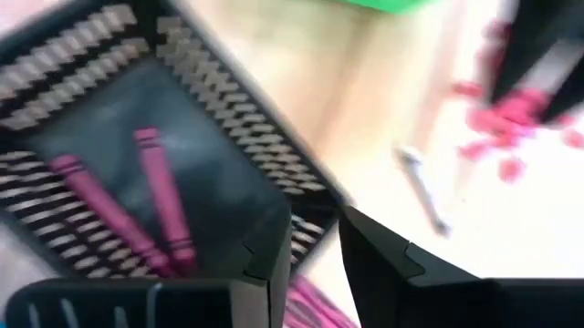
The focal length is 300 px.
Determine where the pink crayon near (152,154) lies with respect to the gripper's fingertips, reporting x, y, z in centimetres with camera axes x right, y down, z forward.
(-9.2, -2.6, 6.3)
